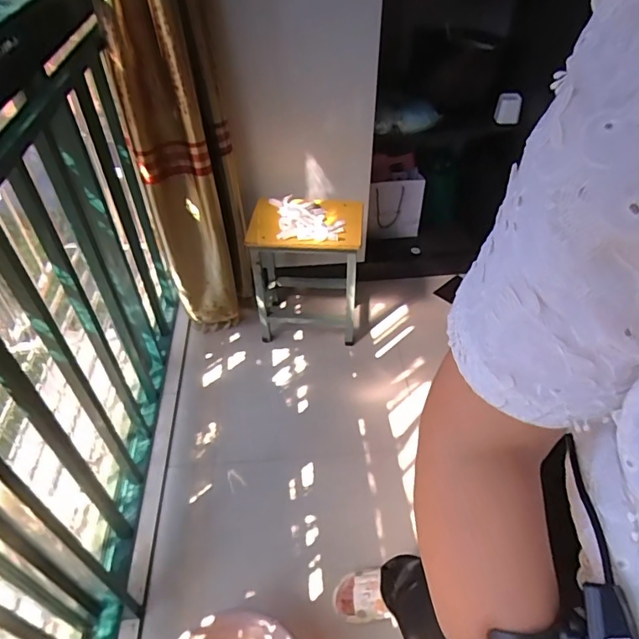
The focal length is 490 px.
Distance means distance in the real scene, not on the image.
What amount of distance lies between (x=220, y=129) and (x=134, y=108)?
0.232 m

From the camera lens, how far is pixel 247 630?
1.065 m

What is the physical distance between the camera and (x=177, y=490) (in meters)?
1.354

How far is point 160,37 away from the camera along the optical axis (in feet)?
3.471

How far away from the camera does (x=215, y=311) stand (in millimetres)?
1620

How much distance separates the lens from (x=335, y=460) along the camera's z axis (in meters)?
1.337

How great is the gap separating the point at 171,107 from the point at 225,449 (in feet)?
3.032

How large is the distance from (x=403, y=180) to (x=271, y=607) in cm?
133.8

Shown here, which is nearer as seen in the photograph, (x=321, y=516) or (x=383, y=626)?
(x=383, y=626)

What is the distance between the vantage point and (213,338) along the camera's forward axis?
64.29 inches

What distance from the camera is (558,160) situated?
0.578ft

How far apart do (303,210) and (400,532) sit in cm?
89.6

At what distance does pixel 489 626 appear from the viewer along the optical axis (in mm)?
277

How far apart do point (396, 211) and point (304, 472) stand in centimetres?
94.4

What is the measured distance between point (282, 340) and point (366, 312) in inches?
12.11

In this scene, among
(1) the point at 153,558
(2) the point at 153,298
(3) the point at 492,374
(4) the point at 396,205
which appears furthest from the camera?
(4) the point at 396,205

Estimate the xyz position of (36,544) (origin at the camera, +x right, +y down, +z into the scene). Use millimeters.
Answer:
(-438, 349, 745)

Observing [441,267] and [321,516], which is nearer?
[321,516]

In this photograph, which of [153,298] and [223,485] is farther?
[153,298]

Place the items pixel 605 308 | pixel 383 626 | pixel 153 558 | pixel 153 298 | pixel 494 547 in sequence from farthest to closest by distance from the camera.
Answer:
1. pixel 153 298
2. pixel 153 558
3. pixel 383 626
4. pixel 494 547
5. pixel 605 308

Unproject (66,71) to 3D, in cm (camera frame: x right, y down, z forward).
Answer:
(-53.6, -52.5, 103.3)

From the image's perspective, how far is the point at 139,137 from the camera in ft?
3.871

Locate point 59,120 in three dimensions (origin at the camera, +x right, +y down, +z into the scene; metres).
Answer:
(-0.499, -0.383, 0.935)
